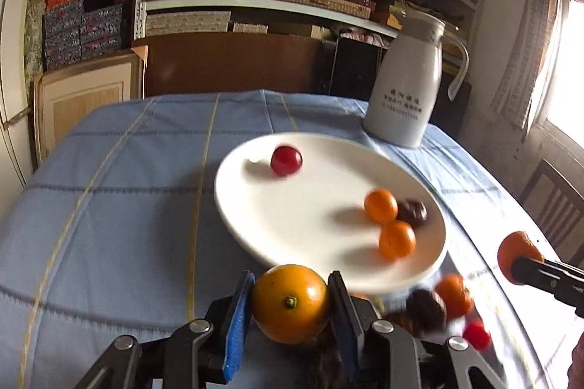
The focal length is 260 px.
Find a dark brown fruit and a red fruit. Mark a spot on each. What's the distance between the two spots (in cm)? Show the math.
Dark brown fruit: pixel (412, 211), depth ≈ 26.8 cm
Red fruit: pixel (285, 160), depth ≈ 29.3 cm
Difference across the image ≈ 15.7 cm
Depth difference = 29.3 − 26.8 = 2.5 cm
Total distance = √(difference across the image² + depth difference²) = √(15.7² + 2.5²) = 15.9 cm
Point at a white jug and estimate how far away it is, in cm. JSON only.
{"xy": [403, 97], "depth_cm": 43.0}
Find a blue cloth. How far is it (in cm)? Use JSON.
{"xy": [90, 260], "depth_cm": 18.4}
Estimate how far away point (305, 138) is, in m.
0.35
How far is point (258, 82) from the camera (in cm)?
108.0
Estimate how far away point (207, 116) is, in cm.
45.0
